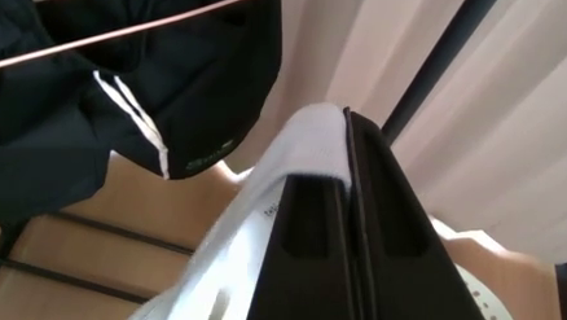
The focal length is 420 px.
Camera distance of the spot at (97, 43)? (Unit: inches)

18 inches

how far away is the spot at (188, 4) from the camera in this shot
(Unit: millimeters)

474 millimeters

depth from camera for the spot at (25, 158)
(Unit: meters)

0.51 meters

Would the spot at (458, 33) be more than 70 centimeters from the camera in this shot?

no

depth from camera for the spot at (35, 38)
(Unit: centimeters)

39 centimeters

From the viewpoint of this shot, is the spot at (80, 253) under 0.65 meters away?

no

